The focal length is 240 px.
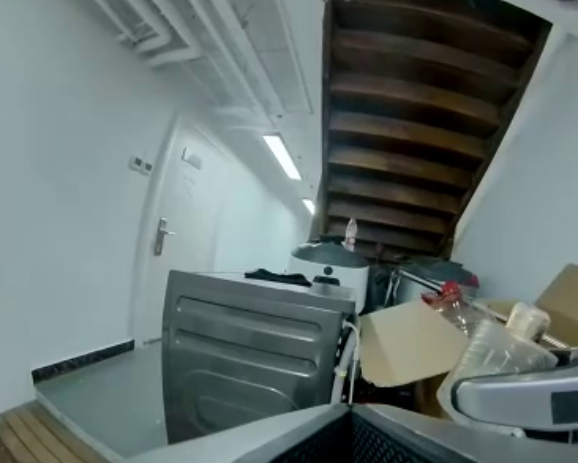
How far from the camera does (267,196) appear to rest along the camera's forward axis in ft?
14.25

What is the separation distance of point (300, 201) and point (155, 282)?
3350 millimetres

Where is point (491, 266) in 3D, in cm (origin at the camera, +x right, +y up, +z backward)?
(144.8, -19.3, -130.6)

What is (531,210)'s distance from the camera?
96.8 cm

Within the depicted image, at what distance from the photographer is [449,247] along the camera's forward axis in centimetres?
220.3

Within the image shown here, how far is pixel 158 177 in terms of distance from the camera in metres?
2.11

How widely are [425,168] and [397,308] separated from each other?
1.42 meters

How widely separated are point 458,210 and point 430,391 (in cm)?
176.4

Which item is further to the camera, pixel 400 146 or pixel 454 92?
pixel 400 146

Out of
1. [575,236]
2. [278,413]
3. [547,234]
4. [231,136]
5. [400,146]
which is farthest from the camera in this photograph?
[231,136]

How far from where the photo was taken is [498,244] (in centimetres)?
128.1

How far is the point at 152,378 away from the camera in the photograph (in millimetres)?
1466

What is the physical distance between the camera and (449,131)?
1.47 metres

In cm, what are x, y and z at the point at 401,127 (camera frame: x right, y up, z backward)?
(76.6, 79.0, -157.4)

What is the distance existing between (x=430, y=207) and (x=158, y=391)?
2513 mm

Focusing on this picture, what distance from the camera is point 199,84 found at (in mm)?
2300

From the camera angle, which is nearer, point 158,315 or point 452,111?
point 452,111

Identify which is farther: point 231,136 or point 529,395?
point 231,136

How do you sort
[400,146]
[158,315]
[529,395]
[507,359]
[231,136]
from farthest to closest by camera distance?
[231,136] > [158,315] > [400,146] > [507,359] > [529,395]

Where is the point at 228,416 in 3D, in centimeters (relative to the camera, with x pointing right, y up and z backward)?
(-20.1, -49.8, -55.4)

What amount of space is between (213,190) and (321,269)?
2.00m

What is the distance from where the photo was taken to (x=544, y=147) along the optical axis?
90.7 centimetres

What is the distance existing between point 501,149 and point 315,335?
2083 millimetres
